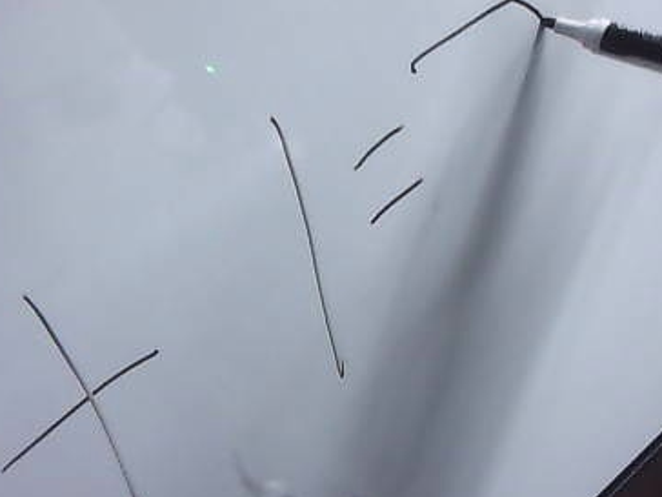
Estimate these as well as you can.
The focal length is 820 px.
**Distance of the spot at x=326, y=450 from camera < 90 cm? Write 1 for yes and 0 for no.**
1

**Please estimate how far the spot at x=271, y=363 lies from the spot at x=235, y=110.**
10.8 cm

**Which of these two is further from the camera: the spot at x=235, y=110, the spot at x=250, y=357?**
the spot at x=250, y=357

**Camera distance of the spot at x=502, y=461?**
46.2 cm

**Depth estimate for the spot at x=184, y=239, please.**
29.6 cm

**How far apart are the spot at x=184, y=239 and the spot at x=162, y=275 in real space, point to point?**
1.5 cm

